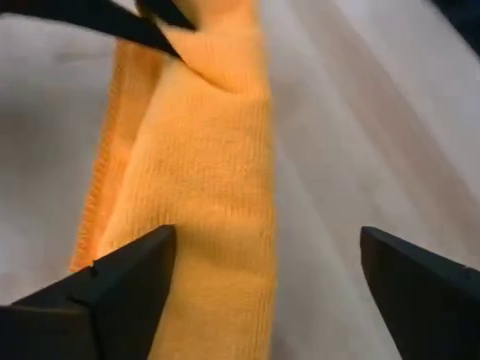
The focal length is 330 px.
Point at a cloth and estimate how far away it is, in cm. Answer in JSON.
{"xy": [183, 169], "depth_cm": 11.4}
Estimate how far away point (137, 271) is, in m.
0.075
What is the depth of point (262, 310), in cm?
10.8
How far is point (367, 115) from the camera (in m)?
0.171
